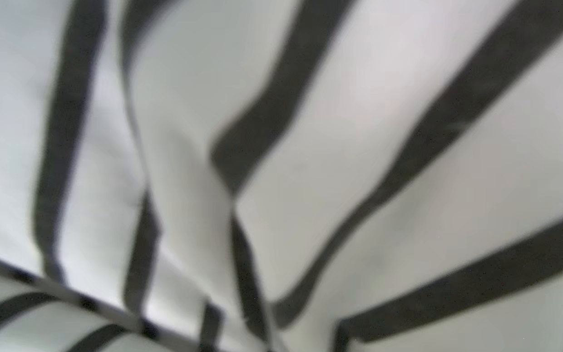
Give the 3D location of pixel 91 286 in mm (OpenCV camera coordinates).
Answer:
(-47, 27, 89)

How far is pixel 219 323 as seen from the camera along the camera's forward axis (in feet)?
0.28

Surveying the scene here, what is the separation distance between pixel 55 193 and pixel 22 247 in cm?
2.0

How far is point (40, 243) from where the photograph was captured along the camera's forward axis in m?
0.08

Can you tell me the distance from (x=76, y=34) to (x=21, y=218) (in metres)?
0.04

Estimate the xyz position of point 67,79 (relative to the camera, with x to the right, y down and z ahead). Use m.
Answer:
(-0.037, -0.016, 0.067)

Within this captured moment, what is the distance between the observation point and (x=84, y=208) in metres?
0.08

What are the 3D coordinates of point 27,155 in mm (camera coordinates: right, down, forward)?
(-48, -3, 74)

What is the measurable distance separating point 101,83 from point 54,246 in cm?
3.9

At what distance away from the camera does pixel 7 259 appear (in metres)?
0.09

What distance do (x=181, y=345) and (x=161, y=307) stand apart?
0.057ft

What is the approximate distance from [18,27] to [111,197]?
30mm

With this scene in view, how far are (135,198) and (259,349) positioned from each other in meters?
0.05

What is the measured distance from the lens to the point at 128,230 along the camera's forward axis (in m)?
0.08

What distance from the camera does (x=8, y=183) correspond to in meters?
0.08

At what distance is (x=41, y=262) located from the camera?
3.42 inches

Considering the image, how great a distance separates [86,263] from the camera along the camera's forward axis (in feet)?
0.27

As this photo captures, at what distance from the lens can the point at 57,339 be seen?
0.316 ft
